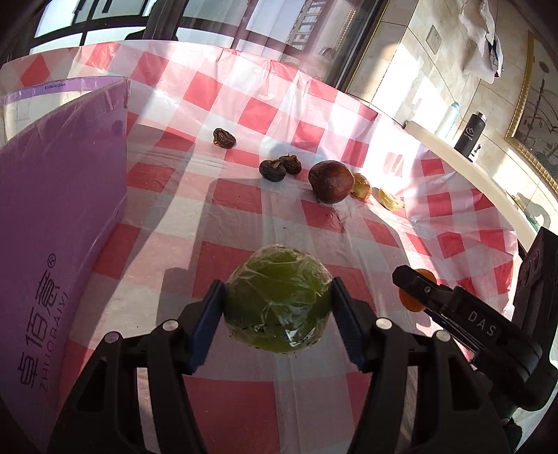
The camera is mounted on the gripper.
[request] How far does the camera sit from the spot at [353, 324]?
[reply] 7.8 cm.
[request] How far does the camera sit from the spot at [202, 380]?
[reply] 9.9 cm.
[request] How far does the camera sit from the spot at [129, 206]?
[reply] 17.2 cm.
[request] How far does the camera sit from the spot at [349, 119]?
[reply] 37.8 cm.
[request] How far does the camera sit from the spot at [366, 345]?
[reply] 6.7 cm.
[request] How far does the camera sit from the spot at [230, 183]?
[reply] 26.1 cm.
